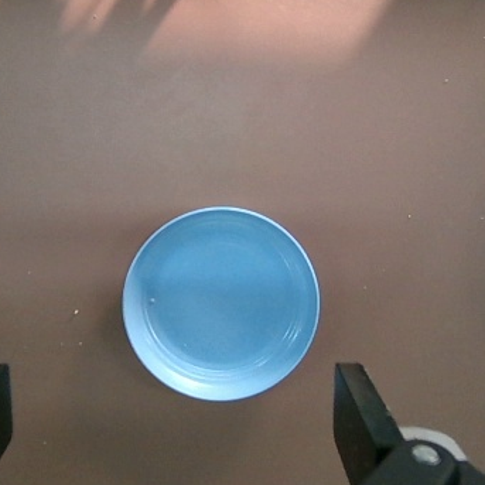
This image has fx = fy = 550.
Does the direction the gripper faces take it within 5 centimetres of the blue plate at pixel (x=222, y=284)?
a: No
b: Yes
a
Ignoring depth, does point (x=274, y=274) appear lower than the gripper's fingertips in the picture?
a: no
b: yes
a
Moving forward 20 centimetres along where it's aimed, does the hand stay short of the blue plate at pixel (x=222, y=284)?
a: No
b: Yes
b
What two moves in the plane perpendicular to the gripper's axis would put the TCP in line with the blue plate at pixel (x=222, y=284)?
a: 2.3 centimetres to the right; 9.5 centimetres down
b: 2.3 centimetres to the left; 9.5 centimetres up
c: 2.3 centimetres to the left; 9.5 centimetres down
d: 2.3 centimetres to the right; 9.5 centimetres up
a
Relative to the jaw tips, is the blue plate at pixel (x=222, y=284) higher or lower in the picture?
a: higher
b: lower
a
